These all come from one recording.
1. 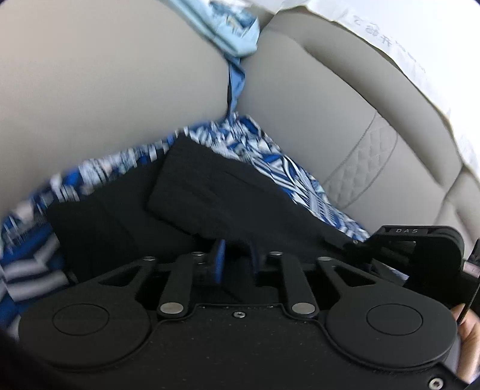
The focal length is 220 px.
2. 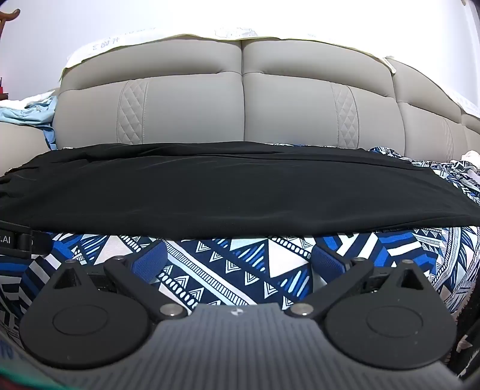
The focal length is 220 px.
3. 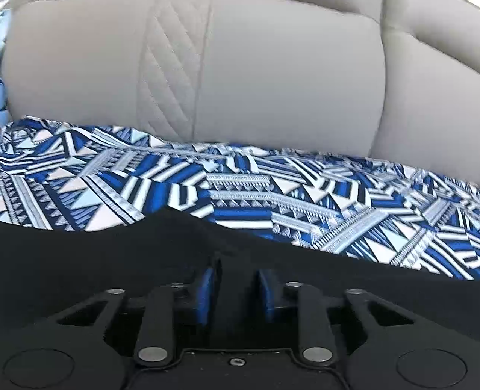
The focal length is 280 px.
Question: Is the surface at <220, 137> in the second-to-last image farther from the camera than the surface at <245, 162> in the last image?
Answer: Yes

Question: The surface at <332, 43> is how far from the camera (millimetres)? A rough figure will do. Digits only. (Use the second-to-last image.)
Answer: 661

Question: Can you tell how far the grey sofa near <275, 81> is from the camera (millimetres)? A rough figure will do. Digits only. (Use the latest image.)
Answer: 368

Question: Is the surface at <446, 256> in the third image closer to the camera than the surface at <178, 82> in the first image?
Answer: Yes

